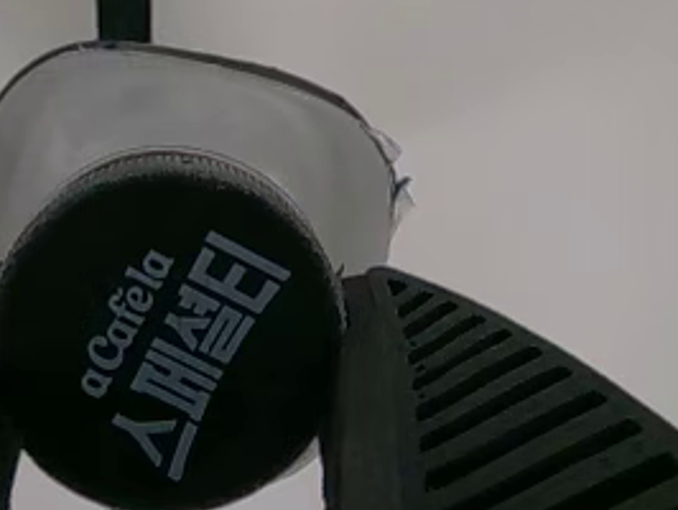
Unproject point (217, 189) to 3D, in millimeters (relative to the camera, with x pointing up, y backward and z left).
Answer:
(7, -103, 13)

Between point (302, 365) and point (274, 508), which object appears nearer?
point (302, 365)

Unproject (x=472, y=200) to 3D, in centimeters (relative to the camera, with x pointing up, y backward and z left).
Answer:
(2.0, -36.6, -4.7)

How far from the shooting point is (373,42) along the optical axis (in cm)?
35.8

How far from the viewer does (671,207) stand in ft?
1.254

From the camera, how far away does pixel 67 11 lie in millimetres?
336

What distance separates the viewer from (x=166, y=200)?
4.04 inches

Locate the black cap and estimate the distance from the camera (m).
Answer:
(169, 337), 0.107 m

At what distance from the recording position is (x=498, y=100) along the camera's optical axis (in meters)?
0.368

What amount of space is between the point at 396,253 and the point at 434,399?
264 mm

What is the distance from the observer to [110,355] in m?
0.107

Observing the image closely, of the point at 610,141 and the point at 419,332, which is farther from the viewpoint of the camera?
the point at 610,141

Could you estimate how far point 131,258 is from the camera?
0.104m

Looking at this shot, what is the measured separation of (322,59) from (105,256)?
0.260 meters

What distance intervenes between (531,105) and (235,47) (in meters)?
0.109

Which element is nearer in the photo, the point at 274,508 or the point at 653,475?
the point at 653,475

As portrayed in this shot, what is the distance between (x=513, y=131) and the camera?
1.211 ft

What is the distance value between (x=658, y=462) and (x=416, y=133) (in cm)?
28.2
